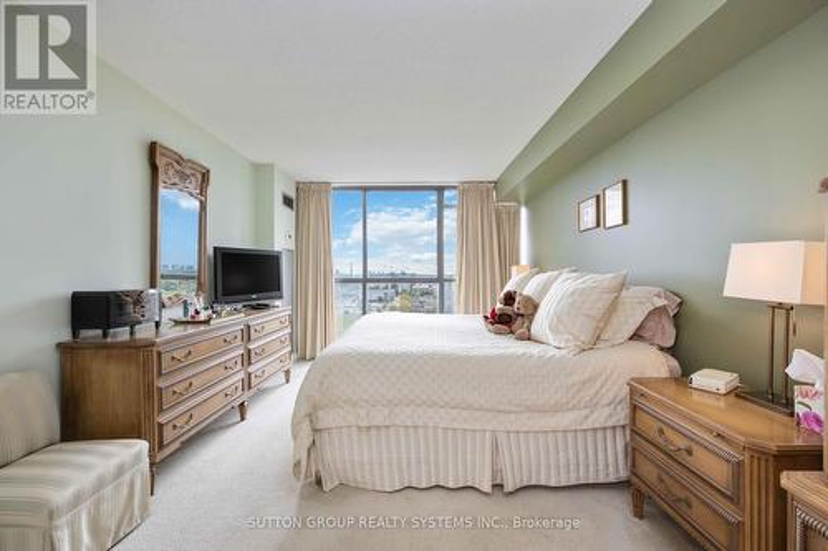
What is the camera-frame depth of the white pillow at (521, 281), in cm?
371.7
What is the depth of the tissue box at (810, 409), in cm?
126.9
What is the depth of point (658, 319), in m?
2.221
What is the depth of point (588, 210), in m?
3.324
